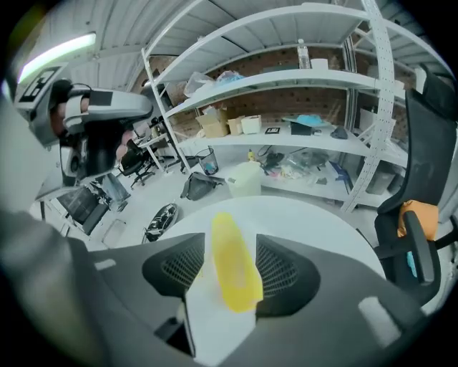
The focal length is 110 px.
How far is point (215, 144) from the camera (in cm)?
99.1
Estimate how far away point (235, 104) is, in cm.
118.0
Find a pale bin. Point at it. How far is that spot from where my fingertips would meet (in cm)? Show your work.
Where the fingertips would meet: at (223, 232), depth ≈ 10.7 cm
Pale bin: at (244, 178), depth ≈ 73.5 cm
Ahead = object depth - fingertip depth = 73.5 - 10.7 = 62.8 cm
Right of the fingertips ≈ 10.3 cm
Down from the fingertips ≈ -7.3 cm
Straight-line distance = √(ahead² + right² + down²) = √(62.8² + 10.3² + (-7.3)²) = 64.1 cm
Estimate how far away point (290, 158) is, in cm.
98.3
